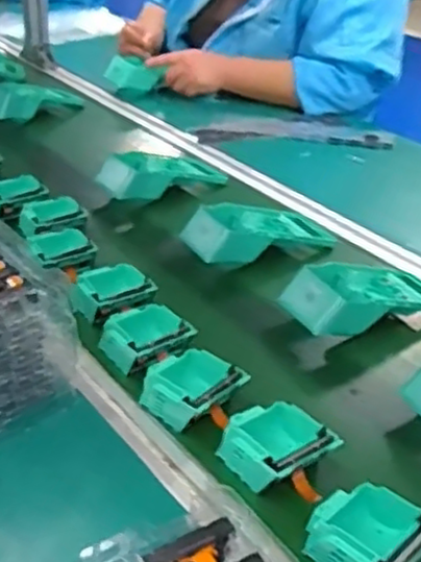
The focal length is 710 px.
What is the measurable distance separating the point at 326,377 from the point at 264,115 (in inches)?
30.46

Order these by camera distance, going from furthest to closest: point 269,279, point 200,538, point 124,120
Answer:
1. point 124,120
2. point 269,279
3. point 200,538

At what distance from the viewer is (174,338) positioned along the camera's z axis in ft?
2.34

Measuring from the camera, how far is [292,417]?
2.051 ft

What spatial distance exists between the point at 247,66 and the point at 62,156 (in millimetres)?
384

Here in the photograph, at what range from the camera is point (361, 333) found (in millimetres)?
818

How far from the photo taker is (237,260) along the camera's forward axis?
89.3cm

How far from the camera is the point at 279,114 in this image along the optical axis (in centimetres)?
141.8

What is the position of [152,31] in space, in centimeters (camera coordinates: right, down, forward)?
(-12.2, -48.7, 148.9)

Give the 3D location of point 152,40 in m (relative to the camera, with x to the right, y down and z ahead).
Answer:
(-0.120, -0.467, 1.472)

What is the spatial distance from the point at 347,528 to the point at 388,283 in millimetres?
387

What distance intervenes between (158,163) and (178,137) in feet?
0.48

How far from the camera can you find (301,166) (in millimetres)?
1256

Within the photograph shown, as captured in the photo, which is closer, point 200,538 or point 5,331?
point 200,538

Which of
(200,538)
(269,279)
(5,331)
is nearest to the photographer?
(200,538)

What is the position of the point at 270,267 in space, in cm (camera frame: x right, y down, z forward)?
(7.1, -1.4, 90.9)

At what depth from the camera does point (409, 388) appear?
67.6cm

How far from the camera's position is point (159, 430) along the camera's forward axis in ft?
2.09

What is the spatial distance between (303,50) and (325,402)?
0.86 meters

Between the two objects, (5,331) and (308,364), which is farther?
(308,364)

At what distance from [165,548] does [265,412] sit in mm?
201

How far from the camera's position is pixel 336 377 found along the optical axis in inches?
29.75

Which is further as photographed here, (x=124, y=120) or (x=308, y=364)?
(x=124, y=120)
